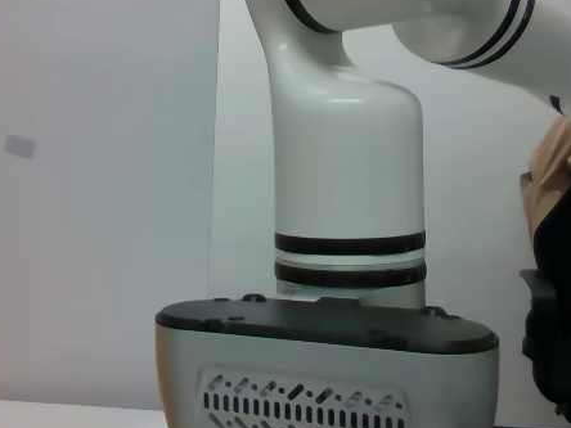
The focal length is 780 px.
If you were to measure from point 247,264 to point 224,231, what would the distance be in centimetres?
13.8

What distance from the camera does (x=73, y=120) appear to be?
0.789 metres

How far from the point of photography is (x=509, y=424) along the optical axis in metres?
2.820

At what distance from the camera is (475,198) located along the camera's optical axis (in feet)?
8.806

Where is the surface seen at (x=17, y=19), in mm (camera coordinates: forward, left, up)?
(776, 271, 197)

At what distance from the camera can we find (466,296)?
9.000ft

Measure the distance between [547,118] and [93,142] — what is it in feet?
7.076

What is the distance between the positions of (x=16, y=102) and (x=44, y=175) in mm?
80

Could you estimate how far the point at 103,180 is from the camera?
797 millimetres

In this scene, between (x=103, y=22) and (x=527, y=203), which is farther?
(x=527, y=203)

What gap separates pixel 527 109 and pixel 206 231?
6.800ft

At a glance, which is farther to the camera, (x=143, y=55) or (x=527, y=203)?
(x=527, y=203)

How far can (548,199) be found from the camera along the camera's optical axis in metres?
2.633

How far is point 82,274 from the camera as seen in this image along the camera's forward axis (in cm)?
80.7

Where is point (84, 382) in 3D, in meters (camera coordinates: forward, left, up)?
(0.819, 0.212, -0.178)

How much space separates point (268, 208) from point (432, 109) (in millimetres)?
636

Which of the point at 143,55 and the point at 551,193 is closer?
the point at 143,55

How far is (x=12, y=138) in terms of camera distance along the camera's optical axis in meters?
0.789

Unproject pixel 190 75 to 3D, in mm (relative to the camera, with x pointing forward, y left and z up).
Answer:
(791, 96, 142)

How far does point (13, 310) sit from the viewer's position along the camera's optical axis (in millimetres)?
808

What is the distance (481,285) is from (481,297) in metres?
0.041
